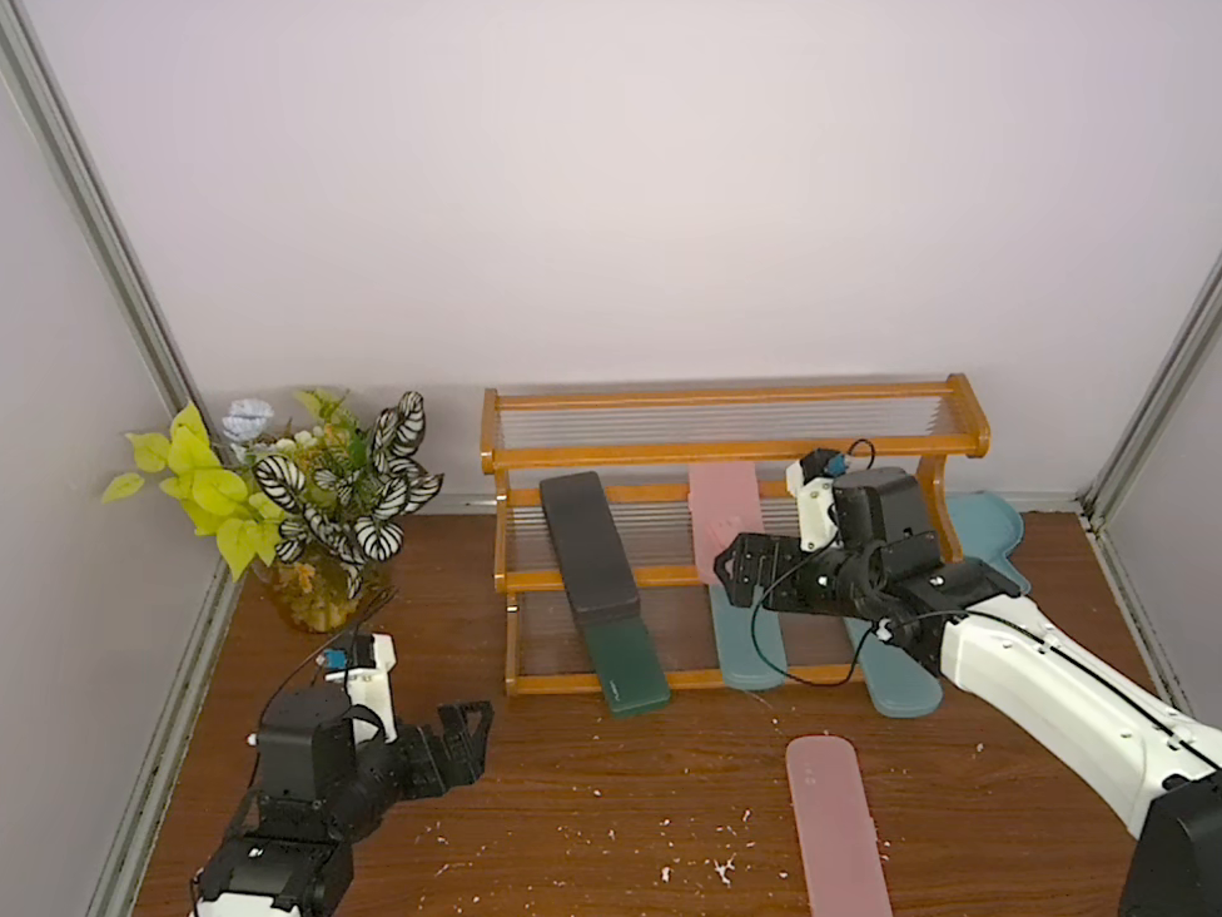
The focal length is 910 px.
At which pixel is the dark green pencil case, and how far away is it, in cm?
(631, 673), 103.0 cm
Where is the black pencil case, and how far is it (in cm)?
(601, 581), 94.2 cm
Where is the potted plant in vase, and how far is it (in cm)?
(307, 506), 88.0 cm
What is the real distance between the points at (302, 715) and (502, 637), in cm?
42.7
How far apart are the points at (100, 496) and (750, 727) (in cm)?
72.6
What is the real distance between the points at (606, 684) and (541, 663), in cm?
25.5
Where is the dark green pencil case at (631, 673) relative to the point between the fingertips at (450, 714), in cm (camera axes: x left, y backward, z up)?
-17.1, -19.3, 1.9
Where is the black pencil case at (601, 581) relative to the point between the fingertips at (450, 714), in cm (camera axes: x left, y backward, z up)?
-13.8, -10.5, 12.3
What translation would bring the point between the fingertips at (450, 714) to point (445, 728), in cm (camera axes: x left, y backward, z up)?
-1.2, 9.0, 0.2
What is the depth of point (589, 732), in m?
1.012
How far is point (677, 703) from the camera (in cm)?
103.1
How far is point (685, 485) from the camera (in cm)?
102.3
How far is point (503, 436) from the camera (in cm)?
98.4
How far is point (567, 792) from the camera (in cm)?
96.6
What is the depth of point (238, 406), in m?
0.965
